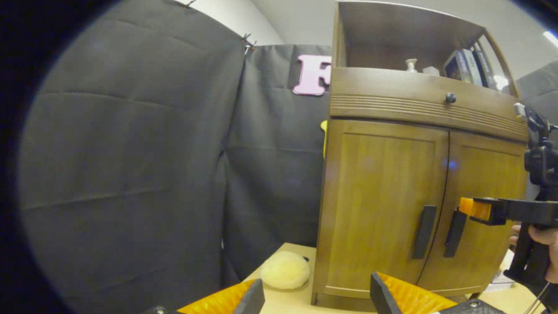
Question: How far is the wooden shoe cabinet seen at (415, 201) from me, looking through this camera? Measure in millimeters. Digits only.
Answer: 354

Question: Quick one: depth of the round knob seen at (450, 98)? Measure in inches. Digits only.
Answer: 12.5

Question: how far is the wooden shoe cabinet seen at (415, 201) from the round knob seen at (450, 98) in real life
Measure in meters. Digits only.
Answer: 0.292

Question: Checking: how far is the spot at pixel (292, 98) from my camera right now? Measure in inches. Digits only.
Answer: 42.9

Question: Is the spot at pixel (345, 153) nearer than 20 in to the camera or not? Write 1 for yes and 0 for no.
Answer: 1

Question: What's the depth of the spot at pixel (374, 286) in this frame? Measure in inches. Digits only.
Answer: 4.4

